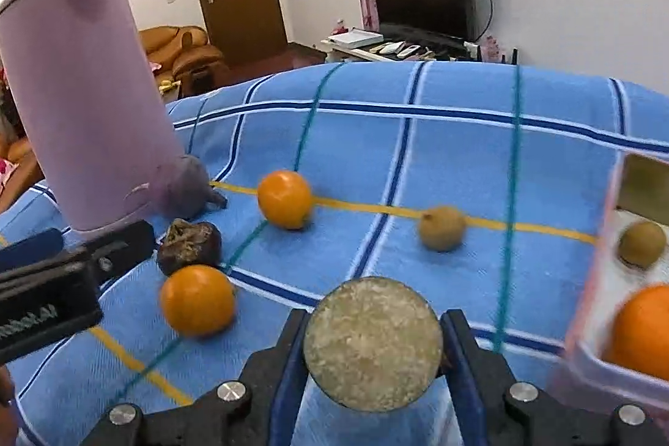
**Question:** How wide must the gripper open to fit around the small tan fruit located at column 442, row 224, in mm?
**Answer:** Around 26 millimetres

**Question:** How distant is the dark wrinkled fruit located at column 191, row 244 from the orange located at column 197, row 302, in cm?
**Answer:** Around 5 centimetres

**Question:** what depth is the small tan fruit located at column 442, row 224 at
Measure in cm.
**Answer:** Around 20 centimetres

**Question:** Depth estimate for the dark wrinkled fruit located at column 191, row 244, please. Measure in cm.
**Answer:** Around 20 centimetres

